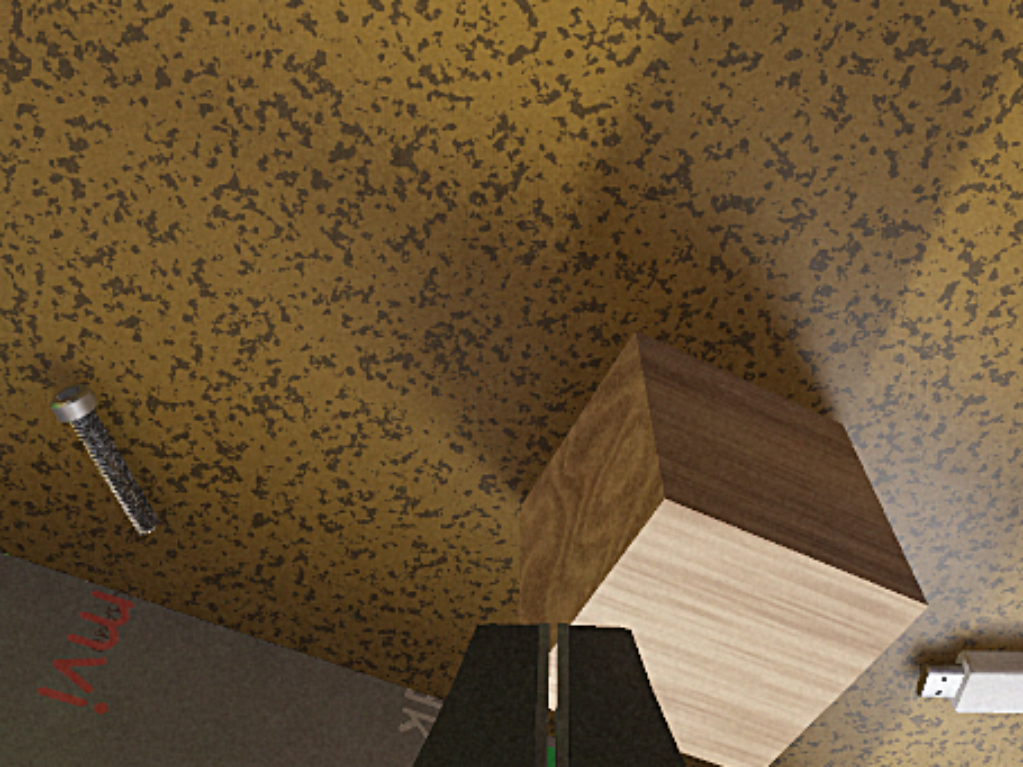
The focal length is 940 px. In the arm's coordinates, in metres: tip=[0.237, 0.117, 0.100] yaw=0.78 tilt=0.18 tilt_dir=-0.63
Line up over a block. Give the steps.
Block: at (716, 552)
Where the gripper would land: (549, 405)
Error right in the picture ~ 0.020 m
Error up in the picture ~ 0.006 m, ignoring height (the point only appears below the landing spot because of the viewpoint)
Picture right, in the arm's axes = (cos(yaw), sin(yaw)) = (cos(0.78), sin(0.78)) = (0.711, 0.703)
Picture up, in the arm's axes = (-sin(yaw), cos(yaw)) = (-0.703, 0.711)
Move = error right * picture right + error up * picture up = 0.020 * (0.711, 0.703) + 0.006 * (-0.703, 0.711) = (0.010, 0.018) m
Target = tip + move = (0.237, 0.117) + (0.010, 0.018) = (0.247, 0.135) m
Distance to move = sqrt(0.010**2 + 0.018**2) = 0.021 m
Already lined up (within 0.02 m)? 0.021 >= 0.02, so no
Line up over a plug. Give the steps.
Plug: at (1021, 682)
Where the gripper would land: (549, 405)
Error right in the picture ~ 0.089 m
Error up in the picture ~ -0.059 m
Picture right, in the arm's axes = (cos(yaw), sin(yaw)) = (cos(0.78), sin(0.78)) = (0.711, 0.703)
Picture up, in the arm's axes = (-sin(yaw), cos(yaw)) = (-0.703, 0.711)
Move = error right * picture right + error up * picture up = 0.089 * (0.711, 0.703) + (-0.059) * (-0.703, 0.711) = (0.105, 0.021) m
Target = tip + move = (0.237, 0.117) + (0.105, 0.021) = (0.342, 0.138) m
Distance to move = sqrt(0.105**2 + 0.021**2) = 0.107 m
Already lined up (within 0.02 m)? 0.107 >= 0.02, so no
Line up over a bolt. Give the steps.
Bolt: at (104, 453)
Where the gripper would land: (549, 405)
Error right in the picture ~ -0.069 m
Error up in the picture ~ -0.006 m
Picture right, in the arm's axes = (cos(yaw), sin(yaw)) = (cos(0.78), sin(0.78)) = (0.711, 0.703)
Picture up, in the arm's axes = (-sin(yaw), cos(yaw)) = (-0.703, 0.711)
Move = error right * picture right + error up * picture up = -0.069 * (0.711, 0.703) + (-0.006) * (-0.703, 0.711) = (-0.045, -0.053) m
Target = tip + move = (0.237, 0.117) + (-0.045, -0.053) = (0.192, 0.064) m
Distance to move = sqrt((-0.045)**2 + (-0.053)**2) = 0.070 m
Already lined up (within 0.02 m)? 0.070 >= 0.02, so no
